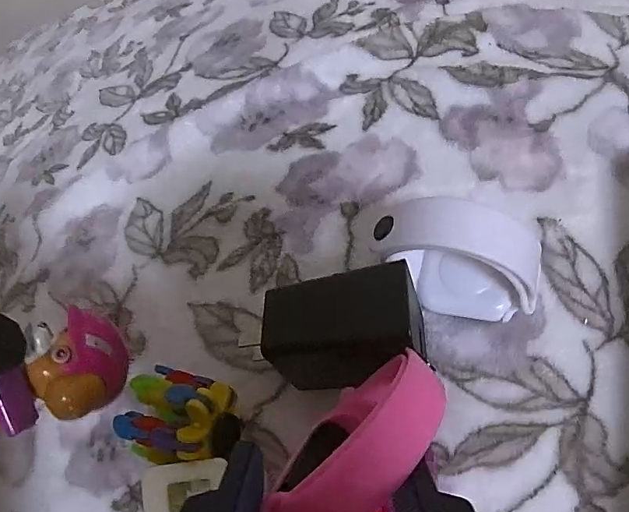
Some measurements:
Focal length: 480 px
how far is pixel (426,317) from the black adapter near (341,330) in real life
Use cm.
About 4.9 cm.
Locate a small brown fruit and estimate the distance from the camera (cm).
Small brown fruit not visible.
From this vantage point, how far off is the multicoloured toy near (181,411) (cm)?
About 16.0 cm.
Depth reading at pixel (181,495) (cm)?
About 14.5 cm.
